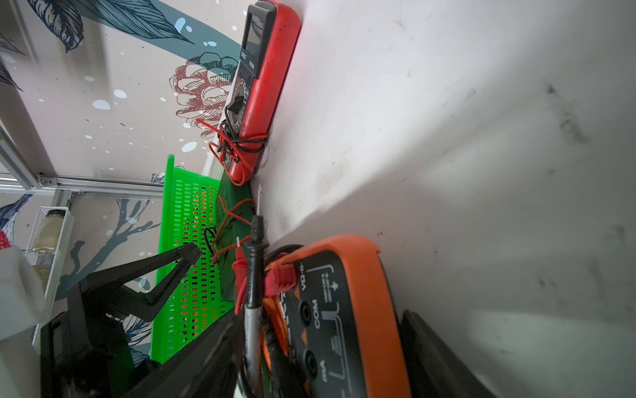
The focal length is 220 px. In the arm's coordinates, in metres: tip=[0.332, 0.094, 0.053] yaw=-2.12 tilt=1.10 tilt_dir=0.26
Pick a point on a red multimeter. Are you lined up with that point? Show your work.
Red multimeter: pixel (272, 22)
Going straight down, the gripper lands at: (320, 324)
Gap right in the picture: about -0.084 m
Gap up in the picture: about 0.220 m
Picture right, in the arm's axes = (cos(yaw), sin(yaw)) = (cos(-2.12), sin(-2.12)) = (-0.522, -0.853)
Picture up, in the arm's axes = (-sin(yaw), cos(yaw)) = (0.853, -0.522)
Move = gap right * picture right + gap up * picture up = -0.084 * (-0.522, -0.853) + 0.220 * (0.853, -0.522) = (0.232, -0.043) m
New position = tip + move = (0.332, 0.094) + (0.232, -0.043) = (0.564, 0.051) m
Distance to move = sqrt(0.232^2 + (-0.043)^2) = 0.236 m
Lined up (within 0.02 m)? 0.236 >= 0.02, so no
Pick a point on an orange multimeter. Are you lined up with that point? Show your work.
Orange multimeter: pixel (341, 346)
Going straight down, the gripper lands at: (320, 324)
Gap right in the picture: about 0.016 m
Gap up in the picture: about -0.003 m
Picture right, in the arm's axes = (cos(yaw), sin(yaw)) = (cos(-2.12), sin(-2.12)) = (-0.522, -0.853)
Picture up, in the arm's axes = (-sin(yaw), cos(yaw)) = (0.853, -0.522)
Move = gap right * picture right + gap up * picture up = 0.016 * (-0.522, -0.853) + (-0.003) * (0.853, -0.522) = (-0.011, -0.012) m
New position = tip + move = (0.332, 0.094) + (-0.011, -0.012) = (0.321, 0.082) m
Distance to move = sqrt((-0.011)^2 + (-0.012)^2) = 0.016 m
Lined up (within 0.02 m)? 0.016 < 0.02, so yes
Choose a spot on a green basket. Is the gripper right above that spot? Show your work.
Green basket: pixel (195, 305)
Going straight down, the gripper lands at: (320, 324)
Gap right in the picture: about -0.255 m
Gap up in the picture: about -0.041 m, ignoring height (the point only appears above the landing spot because of the viewpoint)
Picture right, in the arm's axes = (cos(yaw), sin(yaw)) = (cos(-2.12), sin(-2.12)) = (-0.522, -0.853)
Picture up, in the arm's axes = (-sin(yaw), cos(yaw)) = (0.853, -0.522)
Move = gap right * picture right + gap up * picture up = -0.255 * (-0.522, -0.853) + (-0.041) * (0.853, -0.522) = (0.098, 0.239) m
New position = tip + move = (0.332, 0.094) + (0.098, 0.239) = (0.430, 0.333) m
Distance to move = sqrt(0.098^2 + 0.239^2) = 0.258 m
Lined up (within 0.02 m)? 0.258 >= 0.02, so no
